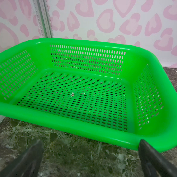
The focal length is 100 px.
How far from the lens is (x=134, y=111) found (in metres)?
0.23

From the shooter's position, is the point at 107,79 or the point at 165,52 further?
the point at 165,52

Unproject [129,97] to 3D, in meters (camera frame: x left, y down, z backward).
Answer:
(-0.111, 0.023, -0.266)

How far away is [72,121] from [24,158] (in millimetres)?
54

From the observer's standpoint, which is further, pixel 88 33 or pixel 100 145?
pixel 88 33

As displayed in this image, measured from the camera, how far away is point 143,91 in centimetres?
21.8

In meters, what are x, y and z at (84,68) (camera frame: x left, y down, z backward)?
(0.015, -0.064, -0.341)

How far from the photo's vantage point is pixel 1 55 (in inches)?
9.69

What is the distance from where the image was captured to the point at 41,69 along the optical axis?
1.153 ft

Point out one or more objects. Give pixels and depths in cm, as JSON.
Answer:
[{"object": "green basket", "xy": [74, 122], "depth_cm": 11.7}]

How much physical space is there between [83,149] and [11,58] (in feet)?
0.90

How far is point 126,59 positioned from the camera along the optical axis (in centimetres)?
29.2

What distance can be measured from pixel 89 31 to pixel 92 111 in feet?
1.04

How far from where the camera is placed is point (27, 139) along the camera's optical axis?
199mm

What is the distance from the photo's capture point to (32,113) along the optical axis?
12.4 centimetres

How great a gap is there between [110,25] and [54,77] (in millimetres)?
279

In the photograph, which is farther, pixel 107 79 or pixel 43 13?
pixel 43 13

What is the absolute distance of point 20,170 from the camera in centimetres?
6.6
